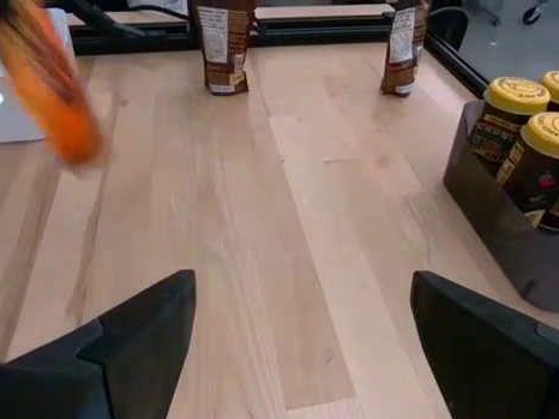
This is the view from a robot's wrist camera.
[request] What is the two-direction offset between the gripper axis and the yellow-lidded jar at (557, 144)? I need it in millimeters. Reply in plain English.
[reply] Centering the claw on the yellow-lidded jar at (557, 144) means moving it 198 mm to the right and 7 mm up.
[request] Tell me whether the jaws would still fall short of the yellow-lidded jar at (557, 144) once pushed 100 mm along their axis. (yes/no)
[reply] Yes.
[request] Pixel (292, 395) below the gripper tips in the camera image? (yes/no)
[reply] Yes.
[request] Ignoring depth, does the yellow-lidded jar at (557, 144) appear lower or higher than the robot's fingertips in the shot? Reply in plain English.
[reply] In the shot, the yellow-lidded jar at (557, 144) appears higher than the robot's fingertips.
